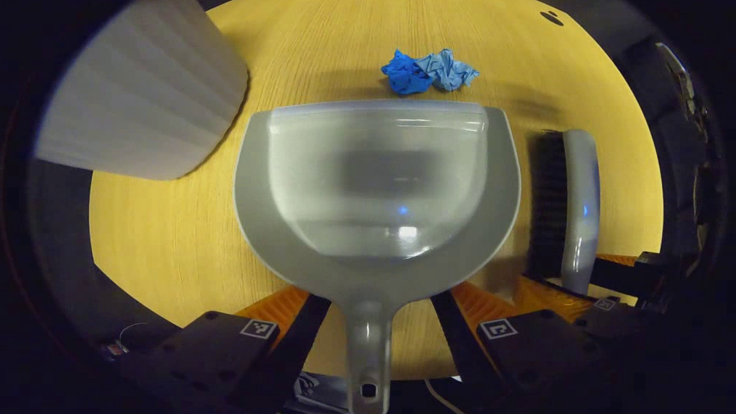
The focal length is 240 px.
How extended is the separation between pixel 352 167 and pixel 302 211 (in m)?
0.04

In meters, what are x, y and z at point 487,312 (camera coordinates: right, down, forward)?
(0.054, 0.056, 0.086)

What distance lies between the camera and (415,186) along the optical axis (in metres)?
0.14

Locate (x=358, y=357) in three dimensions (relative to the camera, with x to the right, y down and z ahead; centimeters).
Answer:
(-0.6, 8.4, 9.0)

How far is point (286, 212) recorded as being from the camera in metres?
0.14

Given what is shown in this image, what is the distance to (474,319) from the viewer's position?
81mm

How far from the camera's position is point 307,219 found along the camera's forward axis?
0.14 m

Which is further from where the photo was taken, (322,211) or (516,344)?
(322,211)

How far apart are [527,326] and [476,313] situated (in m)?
0.03

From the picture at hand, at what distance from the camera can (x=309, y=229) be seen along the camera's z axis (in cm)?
14.4

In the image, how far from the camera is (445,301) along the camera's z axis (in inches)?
4.10

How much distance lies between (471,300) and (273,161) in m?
0.15

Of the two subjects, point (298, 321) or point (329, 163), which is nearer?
point (298, 321)

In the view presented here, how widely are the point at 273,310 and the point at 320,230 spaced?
6.5cm

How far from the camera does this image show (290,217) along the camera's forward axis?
0.14 meters

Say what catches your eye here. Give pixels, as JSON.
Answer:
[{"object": "garbage bin", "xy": [139, 113]}, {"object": "wooden desktop", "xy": [167, 236]}, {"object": "dustpan", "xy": [379, 185]}, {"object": "trash", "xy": [428, 72]}]

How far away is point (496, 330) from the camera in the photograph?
2.57 inches

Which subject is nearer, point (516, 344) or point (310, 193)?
point (516, 344)
